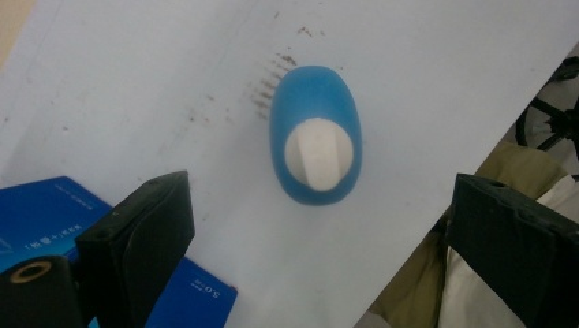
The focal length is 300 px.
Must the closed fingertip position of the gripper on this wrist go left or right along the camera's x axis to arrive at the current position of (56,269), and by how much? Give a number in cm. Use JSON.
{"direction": "left", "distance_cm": 5.6}

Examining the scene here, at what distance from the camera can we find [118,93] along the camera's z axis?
0.331 m

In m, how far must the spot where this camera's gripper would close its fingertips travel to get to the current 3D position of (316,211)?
0.232

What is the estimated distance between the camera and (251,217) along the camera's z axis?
0.344 metres

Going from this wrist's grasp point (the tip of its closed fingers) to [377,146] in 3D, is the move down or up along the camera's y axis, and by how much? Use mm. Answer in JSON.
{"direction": "up", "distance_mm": 27}

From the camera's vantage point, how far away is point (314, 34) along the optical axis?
12.39 inches

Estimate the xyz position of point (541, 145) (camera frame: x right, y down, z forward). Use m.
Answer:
(0.729, -0.055, 0.852)

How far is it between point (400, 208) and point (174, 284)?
0.257 metres

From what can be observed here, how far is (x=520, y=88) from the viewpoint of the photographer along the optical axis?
1.028 feet

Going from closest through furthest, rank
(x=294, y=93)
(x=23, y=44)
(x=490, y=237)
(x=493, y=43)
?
(x=490, y=237)
(x=294, y=93)
(x=493, y=43)
(x=23, y=44)

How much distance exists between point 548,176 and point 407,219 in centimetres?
27.6

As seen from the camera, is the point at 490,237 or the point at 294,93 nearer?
the point at 490,237

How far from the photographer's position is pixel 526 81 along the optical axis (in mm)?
312

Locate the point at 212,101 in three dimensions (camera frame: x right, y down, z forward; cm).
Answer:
(-8.6, -6.9, 32.8)

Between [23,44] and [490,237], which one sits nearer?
[490,237]

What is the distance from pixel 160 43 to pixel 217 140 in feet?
0.400

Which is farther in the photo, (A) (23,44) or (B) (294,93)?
(A) (23,44)

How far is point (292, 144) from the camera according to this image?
0.465 feet

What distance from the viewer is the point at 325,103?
0.506 ft

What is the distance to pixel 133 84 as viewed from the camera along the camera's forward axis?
329mm

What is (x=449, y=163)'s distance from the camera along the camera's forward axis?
0.327 metres

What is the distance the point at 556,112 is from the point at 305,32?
0.890 m

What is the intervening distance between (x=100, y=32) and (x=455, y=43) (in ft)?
1.258

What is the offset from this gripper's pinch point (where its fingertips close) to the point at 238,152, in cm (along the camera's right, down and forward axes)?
(-6.8, -2.1, 22.1)

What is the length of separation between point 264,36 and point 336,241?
24.2 centimetres

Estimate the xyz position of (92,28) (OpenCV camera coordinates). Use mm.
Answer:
(-218, -150, 323)

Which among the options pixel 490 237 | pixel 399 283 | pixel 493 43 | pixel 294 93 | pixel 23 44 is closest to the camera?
pixel 490 237
